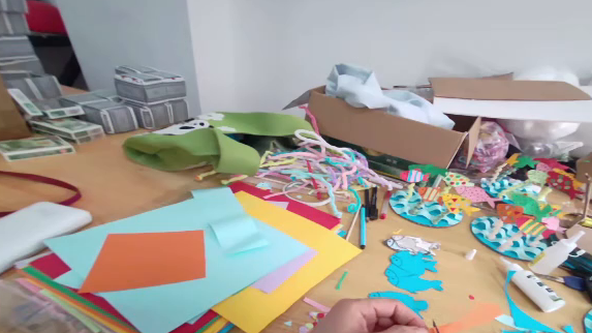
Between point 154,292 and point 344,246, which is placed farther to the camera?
point 344,246

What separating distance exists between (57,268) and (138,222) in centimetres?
11.1

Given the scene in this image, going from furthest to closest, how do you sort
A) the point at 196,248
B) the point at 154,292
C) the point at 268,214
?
the point at 268,214
the point at 196,248
the point at 154,292

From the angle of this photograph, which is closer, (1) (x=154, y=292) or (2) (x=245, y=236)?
(1) (x=154, y=292)

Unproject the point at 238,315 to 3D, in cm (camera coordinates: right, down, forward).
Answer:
(-6.1, 20.6, 32.8)

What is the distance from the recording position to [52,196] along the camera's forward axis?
1.762 feet

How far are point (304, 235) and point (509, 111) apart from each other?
539mm

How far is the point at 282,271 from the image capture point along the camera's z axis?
39.0cm

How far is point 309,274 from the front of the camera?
39.1cm

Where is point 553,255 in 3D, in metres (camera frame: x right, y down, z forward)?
(0.385, 0.171, 0.398)

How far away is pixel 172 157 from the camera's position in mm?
630

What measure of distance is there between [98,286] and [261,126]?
435mm

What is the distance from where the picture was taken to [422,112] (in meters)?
0.62

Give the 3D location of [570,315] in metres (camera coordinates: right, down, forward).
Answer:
(0.368, 0.263, 0.333)

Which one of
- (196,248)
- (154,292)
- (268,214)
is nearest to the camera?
(154,292)

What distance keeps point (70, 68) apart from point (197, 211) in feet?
4.99

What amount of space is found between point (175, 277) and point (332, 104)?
1.569 feet

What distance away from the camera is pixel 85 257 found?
415 mm

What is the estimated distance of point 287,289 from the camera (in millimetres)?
363

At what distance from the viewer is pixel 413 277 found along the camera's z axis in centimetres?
39.9

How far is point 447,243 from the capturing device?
0.47 metres

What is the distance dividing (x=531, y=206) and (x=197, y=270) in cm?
55.1
